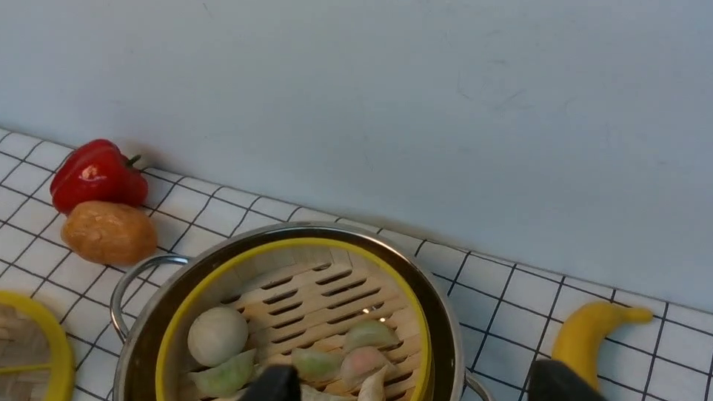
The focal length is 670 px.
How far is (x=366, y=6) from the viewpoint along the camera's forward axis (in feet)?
1.67

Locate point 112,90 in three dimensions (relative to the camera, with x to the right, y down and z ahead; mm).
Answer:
(-250, -112, 714)

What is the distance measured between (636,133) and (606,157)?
0.03 metres

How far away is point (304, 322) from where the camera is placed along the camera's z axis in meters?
0.56

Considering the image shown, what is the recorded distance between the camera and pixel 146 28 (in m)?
0.62

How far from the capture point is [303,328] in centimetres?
55.4

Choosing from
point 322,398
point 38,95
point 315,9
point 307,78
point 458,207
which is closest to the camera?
point 322,398

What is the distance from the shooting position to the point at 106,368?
62.5 cm

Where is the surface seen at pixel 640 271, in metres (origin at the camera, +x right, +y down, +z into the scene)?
(0.260, 0.066, 0.605)

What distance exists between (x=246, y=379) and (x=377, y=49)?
278mm

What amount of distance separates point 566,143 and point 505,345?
0.19 metres

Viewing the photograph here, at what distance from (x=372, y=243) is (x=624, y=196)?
0.711ft

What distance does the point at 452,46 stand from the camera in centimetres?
50.5

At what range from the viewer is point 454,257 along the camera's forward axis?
67.4cm

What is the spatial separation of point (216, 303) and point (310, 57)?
0.23m

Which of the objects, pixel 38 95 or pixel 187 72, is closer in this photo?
pixel 187 72

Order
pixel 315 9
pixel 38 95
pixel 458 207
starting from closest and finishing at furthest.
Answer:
pixel 315 9, pixel 458 207, pixel 38 95

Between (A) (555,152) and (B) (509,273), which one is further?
(B) (509,273)

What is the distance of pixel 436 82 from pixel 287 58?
13.2 centimetres

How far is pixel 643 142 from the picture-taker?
1.638 ft

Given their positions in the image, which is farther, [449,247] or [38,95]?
[38,95]

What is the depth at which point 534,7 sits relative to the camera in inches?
17.94

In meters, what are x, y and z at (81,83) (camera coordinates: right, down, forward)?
(-0.285, -0.121, 0.724)
